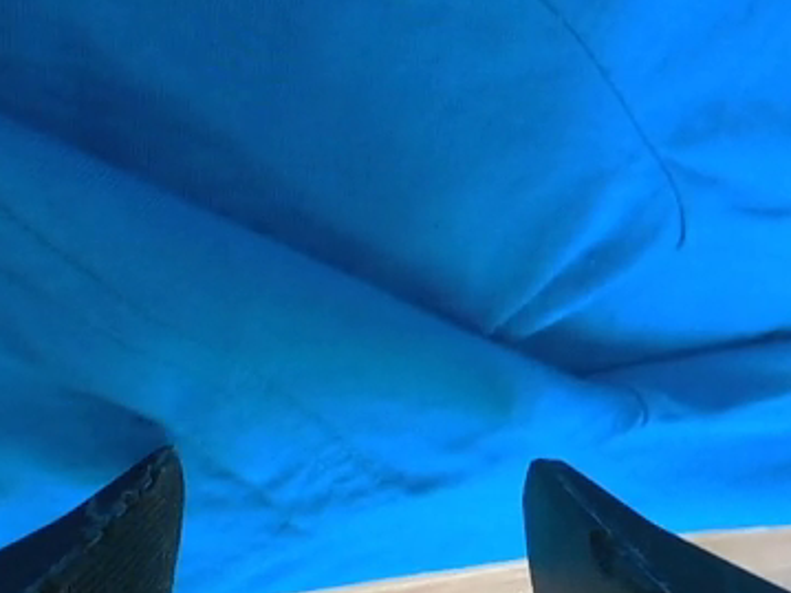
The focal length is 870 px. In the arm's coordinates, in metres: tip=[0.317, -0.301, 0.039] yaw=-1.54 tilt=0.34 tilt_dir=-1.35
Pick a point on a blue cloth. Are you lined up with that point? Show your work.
Blue cloth: at (393, 168)
Where the gripper would land: (337, 425)
Error right in the image ≈ 0.012 m
Error up in the image ≈ 0.049 m
Image right, in the arm's axes = (cos(yaw), sin(yaw)) = (cos(-1.54), sin(-1.54)) = (0.031, -1.000)
Image up, in the arm's axes = (-sin(yaw), cos(yaw)) = (1.000, 0.031)
Move = error right × image right + error up × image up = 0.012 × (0.031, -1.000) + 0.049 × (1.000, 0.031) = (0.049, -0.010) m
New position = tip + move = (0.317, -0.301) + (0.049, -0.010) = (0.366, -0.311) m
Distance to move = √(0.049² + (-0.010)²) = 0.050 m
Lined up (within 0.02 m)? 0.050 ≥ 0.02, so no
